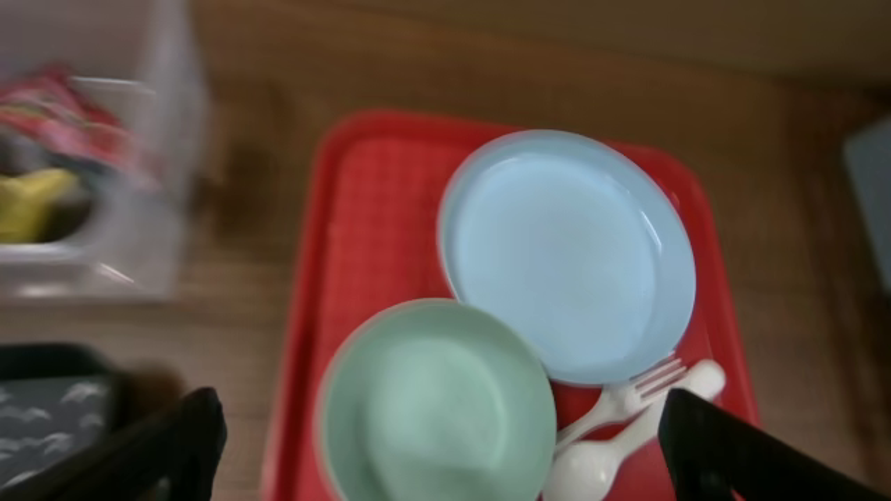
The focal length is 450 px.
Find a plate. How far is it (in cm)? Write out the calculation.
Pixel: (567, 255)
Opposite edges: (463, 162), (677, 341)
Span in pixels = √((677 - 463)² + (341 - 162)²) = 279 px
True span ≈ 18.8 cm
Depth = focal length · true span / span in pixels = 450 · 18.8 / 279 = 30.3 cm
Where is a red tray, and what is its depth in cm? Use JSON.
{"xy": [391, 153], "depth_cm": 33.3}
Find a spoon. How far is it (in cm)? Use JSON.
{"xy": [589, 459], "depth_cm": 26.5}
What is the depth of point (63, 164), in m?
0.262
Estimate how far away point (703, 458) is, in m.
0.080
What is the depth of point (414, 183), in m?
0.327
